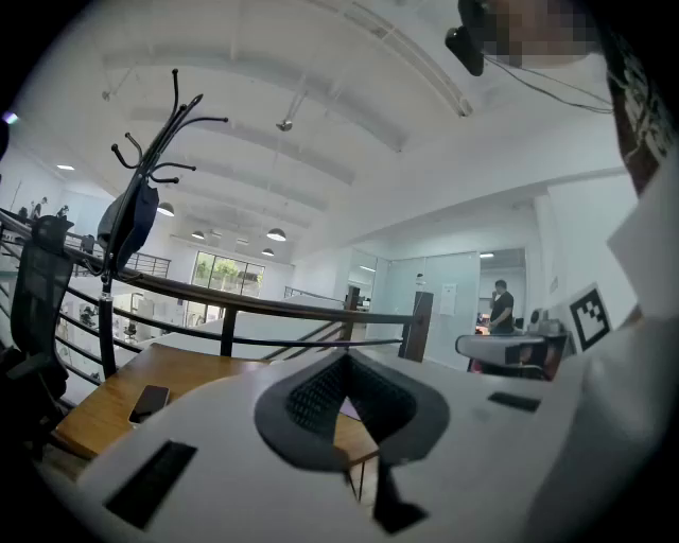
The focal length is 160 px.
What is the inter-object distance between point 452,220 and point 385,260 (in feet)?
6.915

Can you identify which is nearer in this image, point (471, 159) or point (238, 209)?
point (471, 159)

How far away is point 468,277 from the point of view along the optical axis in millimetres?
2735

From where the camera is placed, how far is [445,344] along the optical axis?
2813 mm

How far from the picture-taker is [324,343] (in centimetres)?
101.4

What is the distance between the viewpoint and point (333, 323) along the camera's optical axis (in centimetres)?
257.2

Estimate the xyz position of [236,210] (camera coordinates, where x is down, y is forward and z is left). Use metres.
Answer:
(-2.027, 4.607, 3.533)

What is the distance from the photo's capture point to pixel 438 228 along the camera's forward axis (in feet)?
10.920

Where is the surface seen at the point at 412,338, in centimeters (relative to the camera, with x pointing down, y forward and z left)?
(67.5, 143.5, -69.8)

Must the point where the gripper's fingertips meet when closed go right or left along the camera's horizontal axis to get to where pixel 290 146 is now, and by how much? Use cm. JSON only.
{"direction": "left", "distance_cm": 106.7}

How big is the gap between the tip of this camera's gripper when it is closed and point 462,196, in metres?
1.880

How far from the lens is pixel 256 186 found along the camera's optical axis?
3.655 metres

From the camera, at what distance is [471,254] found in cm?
274.9

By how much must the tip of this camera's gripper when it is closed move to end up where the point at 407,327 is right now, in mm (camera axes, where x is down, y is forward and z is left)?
(487, 1306, -626)

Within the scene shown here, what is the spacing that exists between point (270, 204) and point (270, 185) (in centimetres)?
92.2

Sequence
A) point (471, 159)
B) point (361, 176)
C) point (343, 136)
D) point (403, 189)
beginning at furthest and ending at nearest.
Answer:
point (361, 176) > point (343, 136) > point (403, 189) > point (471, 159)

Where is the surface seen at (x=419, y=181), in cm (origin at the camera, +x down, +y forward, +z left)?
(-118.0, 183.2, -103.2)

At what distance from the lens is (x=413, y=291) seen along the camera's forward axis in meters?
3.738

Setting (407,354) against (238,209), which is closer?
(407,354)

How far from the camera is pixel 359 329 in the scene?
4166mm

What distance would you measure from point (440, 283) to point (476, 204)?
2336 millimetres

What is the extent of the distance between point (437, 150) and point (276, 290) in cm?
592.6

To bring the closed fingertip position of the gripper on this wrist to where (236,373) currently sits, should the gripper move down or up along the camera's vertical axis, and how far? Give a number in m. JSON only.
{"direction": "down", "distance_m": 0.362}

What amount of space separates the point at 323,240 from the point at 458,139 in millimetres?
3538

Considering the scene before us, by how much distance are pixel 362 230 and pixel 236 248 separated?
5470mm

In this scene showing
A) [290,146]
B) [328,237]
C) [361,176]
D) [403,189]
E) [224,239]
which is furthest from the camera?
[224,239]

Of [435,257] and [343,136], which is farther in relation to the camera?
[435,257]
